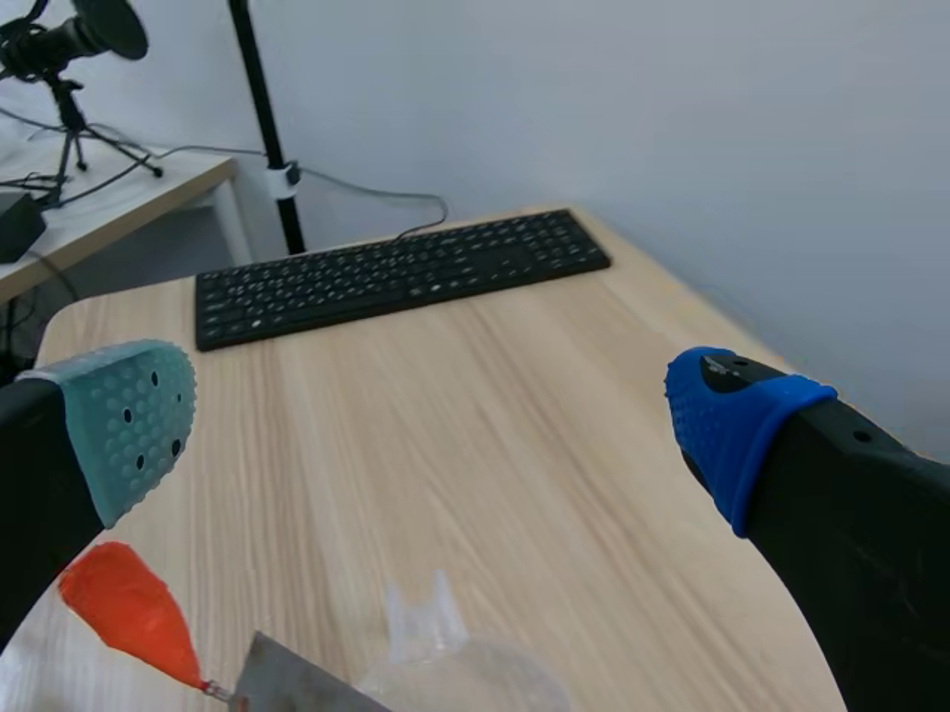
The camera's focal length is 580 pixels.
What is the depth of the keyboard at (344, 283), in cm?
58.9
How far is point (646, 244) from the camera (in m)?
0.723
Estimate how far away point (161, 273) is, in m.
0.916
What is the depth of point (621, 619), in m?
0.319
